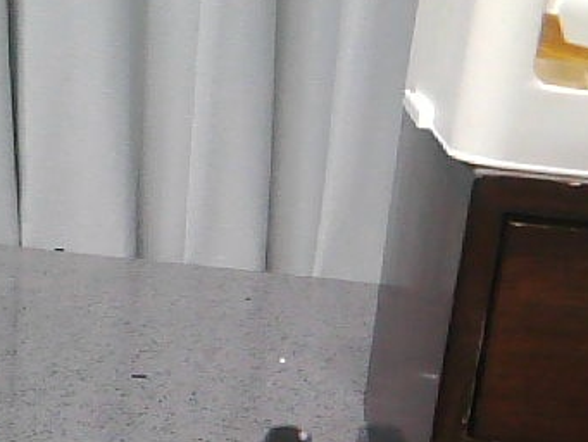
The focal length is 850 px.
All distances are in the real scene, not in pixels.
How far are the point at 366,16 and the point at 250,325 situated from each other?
0.301 m

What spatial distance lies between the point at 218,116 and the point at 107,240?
162 millimetres

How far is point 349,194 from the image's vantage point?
83.2 centimetres

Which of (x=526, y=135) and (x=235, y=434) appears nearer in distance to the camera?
(x=526, y=135)

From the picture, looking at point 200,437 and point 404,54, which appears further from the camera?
point 404,54

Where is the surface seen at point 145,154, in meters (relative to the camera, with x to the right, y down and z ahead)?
(-0.141, -0.063, 0.822)

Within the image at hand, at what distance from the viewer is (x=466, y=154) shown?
0.283m

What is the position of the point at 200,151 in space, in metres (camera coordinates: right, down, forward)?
(-0.087, -0.065, 0.805)

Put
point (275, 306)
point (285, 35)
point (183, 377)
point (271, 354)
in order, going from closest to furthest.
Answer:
1. point (183, 377)
2. point (271, 354)
3. point (275, 306)
4. point (285, 35)

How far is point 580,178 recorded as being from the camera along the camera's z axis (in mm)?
277

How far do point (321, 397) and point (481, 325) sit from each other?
318mm

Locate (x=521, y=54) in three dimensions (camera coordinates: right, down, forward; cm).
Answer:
(7.3, -5.3, 27.0)

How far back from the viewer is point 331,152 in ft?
2.705

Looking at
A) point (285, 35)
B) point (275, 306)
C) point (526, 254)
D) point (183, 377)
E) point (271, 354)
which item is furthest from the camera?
point (285, 35)

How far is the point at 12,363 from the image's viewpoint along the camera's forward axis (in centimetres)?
59.8

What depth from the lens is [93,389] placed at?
0.571m

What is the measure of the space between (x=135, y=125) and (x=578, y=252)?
0.596 metres

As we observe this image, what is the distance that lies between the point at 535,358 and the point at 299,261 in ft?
1.957

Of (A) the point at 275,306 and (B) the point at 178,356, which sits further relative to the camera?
(A) the point at 275,306

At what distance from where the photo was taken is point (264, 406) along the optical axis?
56.6 centimetres

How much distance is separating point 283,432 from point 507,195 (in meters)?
0.180

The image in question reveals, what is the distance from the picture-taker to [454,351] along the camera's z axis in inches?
11.16

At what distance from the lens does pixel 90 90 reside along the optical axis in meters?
0.788
